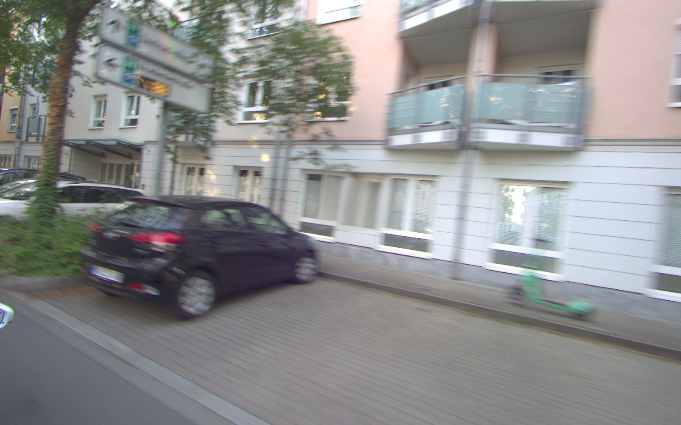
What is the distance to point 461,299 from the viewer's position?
20.2ft

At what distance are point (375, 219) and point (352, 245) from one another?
3.25 ft

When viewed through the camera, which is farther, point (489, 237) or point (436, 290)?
point (489, 237)

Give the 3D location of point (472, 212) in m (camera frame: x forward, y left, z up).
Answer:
(8.15, -3.04, 0.22)

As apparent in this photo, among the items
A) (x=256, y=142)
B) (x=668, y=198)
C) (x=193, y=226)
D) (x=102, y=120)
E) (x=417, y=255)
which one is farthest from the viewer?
(x=102, y=120)

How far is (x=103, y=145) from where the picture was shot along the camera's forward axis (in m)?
16.5

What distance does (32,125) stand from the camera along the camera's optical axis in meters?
22.4

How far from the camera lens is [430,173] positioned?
868 centimetres

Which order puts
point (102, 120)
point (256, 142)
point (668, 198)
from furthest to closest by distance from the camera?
point (102, 120), point (256, 142), point (668, 198)

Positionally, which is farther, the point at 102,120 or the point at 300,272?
the point at 102,120

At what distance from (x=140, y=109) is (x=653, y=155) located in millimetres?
17403

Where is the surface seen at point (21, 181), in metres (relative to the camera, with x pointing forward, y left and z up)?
(10.12, 9.28, 1.14)

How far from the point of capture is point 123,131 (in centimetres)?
1590

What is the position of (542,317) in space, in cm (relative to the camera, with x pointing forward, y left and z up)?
(547, -314, -144)

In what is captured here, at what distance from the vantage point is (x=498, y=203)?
8035 mm

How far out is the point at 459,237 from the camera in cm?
807

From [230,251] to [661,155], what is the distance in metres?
7.82

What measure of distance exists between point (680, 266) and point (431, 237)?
15.3 feet

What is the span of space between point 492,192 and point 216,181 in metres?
9.27

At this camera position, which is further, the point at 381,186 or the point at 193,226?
the point at 381,186

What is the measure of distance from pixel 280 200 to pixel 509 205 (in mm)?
6451

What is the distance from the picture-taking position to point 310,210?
35.4ft

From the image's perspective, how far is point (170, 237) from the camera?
404 cm
